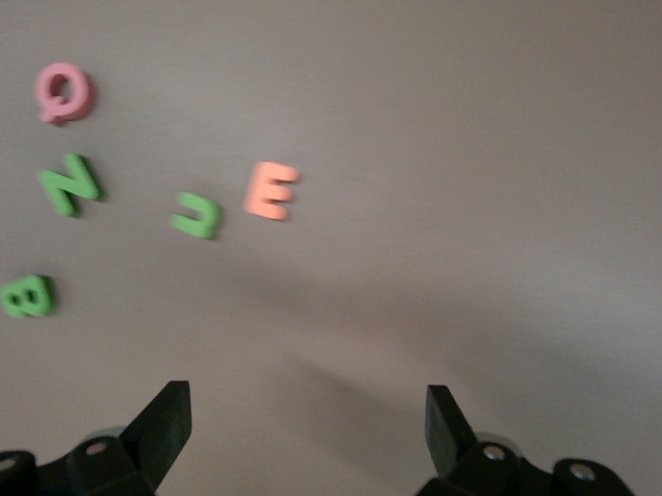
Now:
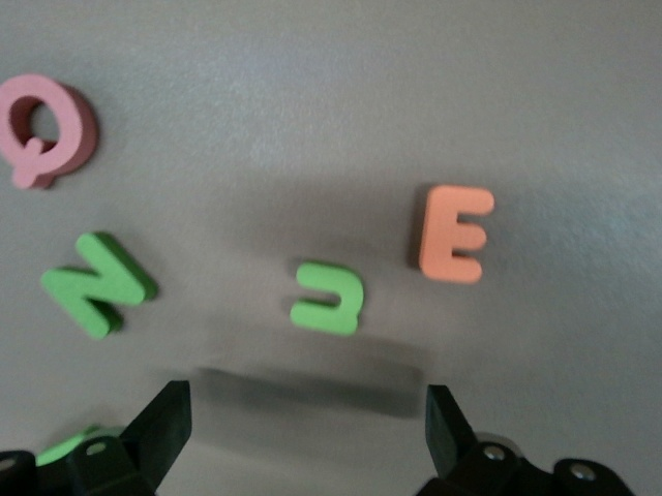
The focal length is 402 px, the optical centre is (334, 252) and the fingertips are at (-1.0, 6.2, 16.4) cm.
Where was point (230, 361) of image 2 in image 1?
[136, 243]
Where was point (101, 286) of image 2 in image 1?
[72, 185]
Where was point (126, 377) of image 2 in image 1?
[74, 244]
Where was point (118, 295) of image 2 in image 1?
[81, 192]
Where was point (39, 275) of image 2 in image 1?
[38, 171]
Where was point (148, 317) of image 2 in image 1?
[96, 210]
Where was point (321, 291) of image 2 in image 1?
[191, 210]
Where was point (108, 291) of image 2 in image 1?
[75, 188]
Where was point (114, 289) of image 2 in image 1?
[79, 188]
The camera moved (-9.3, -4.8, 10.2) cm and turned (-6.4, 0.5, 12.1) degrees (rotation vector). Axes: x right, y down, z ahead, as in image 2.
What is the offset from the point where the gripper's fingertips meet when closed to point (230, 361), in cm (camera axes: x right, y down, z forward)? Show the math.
In image 1: (136, 243)
Lens distortion: small
Without the rotation = (136, 243) rotated by (6.4, -0.5, -12.1) degrees = (129, 241)
Disparity in y = 241 - 361 = -120 px
Pixels from centre = 241 - 252 = -11 px
Depth = (focal length · move down - pixels from centre · move ahead) / disparity = (402 · (-4.8) - (-11) · 10.2) / (-120) = (-1929.6 - (-112.2)) / (-120) = -1817.4 / (-120) = 15.1 cm
Right of the camera = (x - centre x) · depth / focal length = (230 - 334) · 15.1 / 402 = -3.9 cm
Down from the camera = (y - centre y) · depth / focal length = (361 - 252) · 15.1 / 402 = 4.1 cm
From the fingertips = (right, down, depth) - fingertips = (-3.9, 4.1, 15.1) - (-1.0, 6.2, 16.4) = (-2.9, -2.1, -1.3) cm
Is that point where the fingertips would close? no
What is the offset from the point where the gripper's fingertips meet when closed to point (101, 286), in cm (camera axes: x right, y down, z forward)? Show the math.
In image 1: (72, 185)
Lens distortion: small
Without the rotation = (72, 185) rotated by (6.4, -0.5, -12.1) degrees = (49, 196)
Disparity in y = 196 - 286 = -90 px
Pixels from centre = 196 - 252 = -56 px
Depth = (focal length · move down - pixels from centre · move ahead) / disparity = (402 · (-4.8) - (-56) · 10.2) / (-90) = (-1929.6 - (-571.2)) / (-90) = -1358.4 / (-90) = 15.1 cm
Right of the camera = (x - centre x) · depth / focal length = (101 - 334) · 15.1 / 402 = -8.8 cm
Down from the camera = (y - centre y) · depth / focal length = (286 - 252) · 15.1 / 402 = 1.3 cm
From the fingertips = (right, down, depth) - fingertips = (-8.8, 1.3, 15.1) - (-1.0, 6.2, 16.4) = (-7.8, -4.9, -1.3) cm
Is that point where the fingertips would close? no
